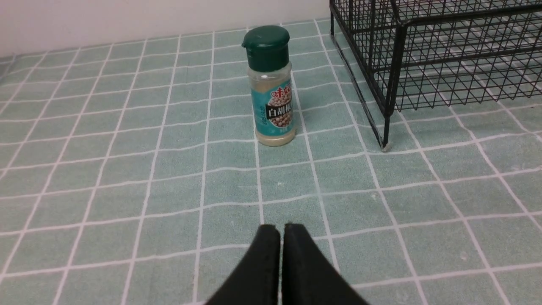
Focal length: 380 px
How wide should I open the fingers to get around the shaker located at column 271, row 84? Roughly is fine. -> I'd put it at 0.03 m.
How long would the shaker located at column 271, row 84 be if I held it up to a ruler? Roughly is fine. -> 0.11 m end to end.
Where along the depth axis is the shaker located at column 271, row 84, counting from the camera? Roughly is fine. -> 0.32 m, roughly.
